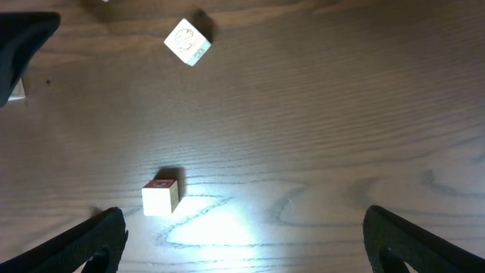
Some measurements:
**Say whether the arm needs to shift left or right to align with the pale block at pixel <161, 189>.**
Left.

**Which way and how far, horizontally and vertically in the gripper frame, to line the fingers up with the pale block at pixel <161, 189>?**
Left: 0.083 m; down: 0.086 m.

